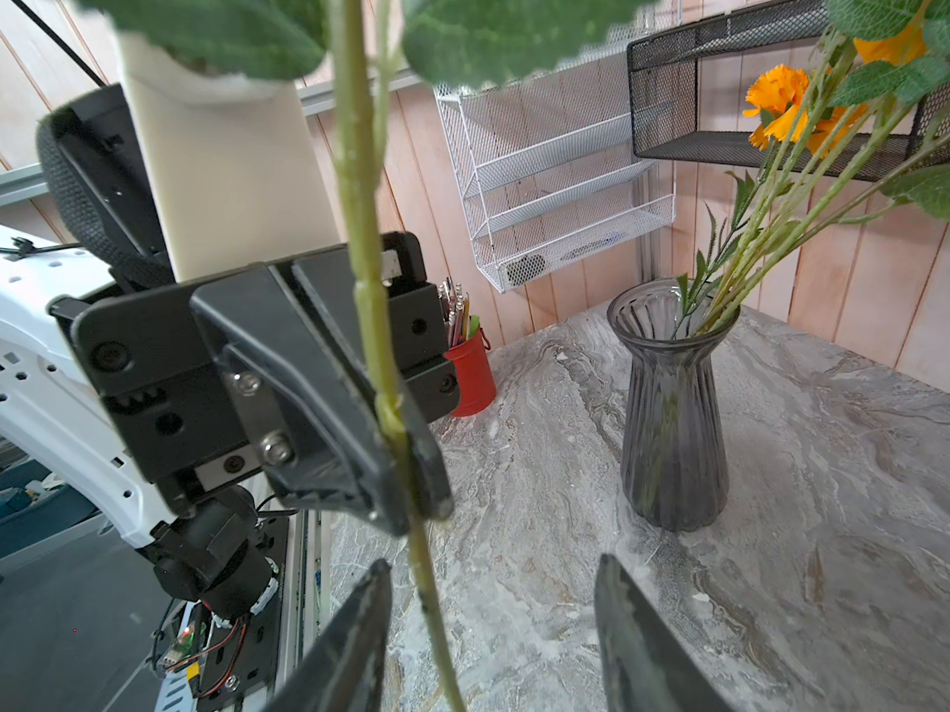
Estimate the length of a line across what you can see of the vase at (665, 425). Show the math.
Real size ~ 21.9 cm
Edges: (660, 526), (674, 282)
Apparent size = sqrt((674 - 660)**2 + (526 - 282)**2) = 244 px
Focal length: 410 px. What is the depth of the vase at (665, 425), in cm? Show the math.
Distance = focal length * real size / apparent size = 410 * 21.9 / 244 = 36.8 cm
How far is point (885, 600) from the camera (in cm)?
32.1
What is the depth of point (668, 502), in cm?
38.1
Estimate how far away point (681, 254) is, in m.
0.782
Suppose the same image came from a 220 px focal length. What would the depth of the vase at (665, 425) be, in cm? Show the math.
Distance = focal length * real size / apparent size = 220 * 21.9 / 244 = 19.7 cm
